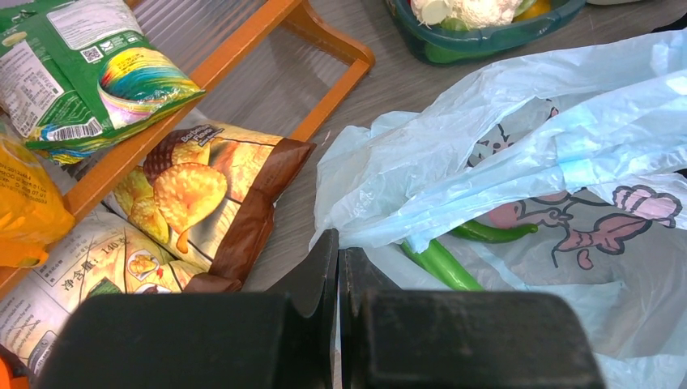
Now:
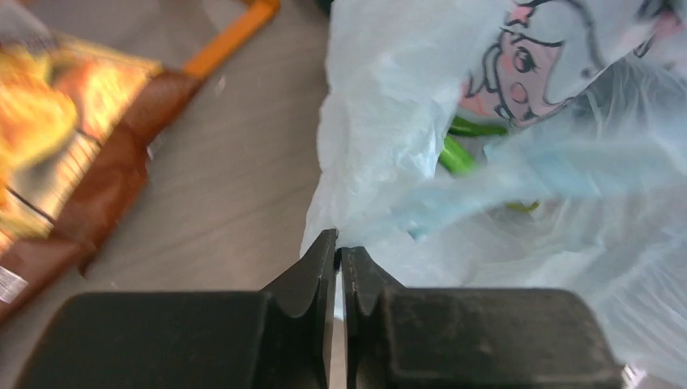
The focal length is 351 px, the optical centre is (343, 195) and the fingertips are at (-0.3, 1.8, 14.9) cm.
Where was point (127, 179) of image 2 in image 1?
[260, 228]
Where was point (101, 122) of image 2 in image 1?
[243, 189]
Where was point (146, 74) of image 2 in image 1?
[272, 150]
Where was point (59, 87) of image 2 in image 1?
[216, 166]
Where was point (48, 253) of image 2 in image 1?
[211, 287]
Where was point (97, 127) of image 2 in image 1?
[240, 193]
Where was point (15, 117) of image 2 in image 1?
[191, 191]
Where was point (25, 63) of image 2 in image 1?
[197, 154]
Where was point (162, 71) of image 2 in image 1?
[282, 142]
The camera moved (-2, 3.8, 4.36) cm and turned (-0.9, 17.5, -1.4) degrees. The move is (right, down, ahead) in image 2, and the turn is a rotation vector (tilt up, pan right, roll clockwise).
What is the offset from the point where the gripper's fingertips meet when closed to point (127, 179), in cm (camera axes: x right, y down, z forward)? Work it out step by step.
Same point in image 1: (260, 228)
Lens distortion: small
Corrected for the turn = (260, 228) rotated by (0.9, -17.5, 1.4) degrees = (133, 223)
Parallax in y = 223 - 179 = 44 px
Pixels from centre = 223 - 195 = 28 px
Depth = (focal length * move down - pixels from centre * move ahead) / parallax = (351 * 3.8 - 28 * 4.36) / 44 = (1333.8 - 122.08) / 44 = 1211.72 / 44 = 27.5 cm
Right of the camera ~ -17.1 cm
Down from the camera ~ -1.3 cm
From the fingertips = (right, down, depth) - fingertips = (-17.1, -1.3, 27.5) - (-0.3, 1.8, 14.9) = (-16.8, -3.1, 12.6) cm
Between the fingers? no
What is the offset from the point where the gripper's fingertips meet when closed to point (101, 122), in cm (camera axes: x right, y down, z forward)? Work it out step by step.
Same point in image 1: (243, 189)
Lens distortion: small
Corrected for the turn = (243, 189) rotated by (0.9, -17.5, 1.4) degrees = (112, 178)
Parallax in y = 178 - 122 = 56 px
Pixels from centre = 178 - 195 = -17 px
Depth = (focal length * move down - pixels from centre * move ahead) / parallax = (351 * 3.8 - (-17) * 4.36) / 56 = (1333.8 - (-74.12)) / 56 = 1407.92 / 56 = 25.1 cm
Right of the camera ~ -17.6 cm
Down from the camera ~ -5.2 cm
From the fingertips = (right, down, depth) - fingertips = (-17.6, -5.2, 25.1) - (-0.3, 1.8, 14.9) = (-17.3, -7.0, 10.2) cm
Between the fingers? no
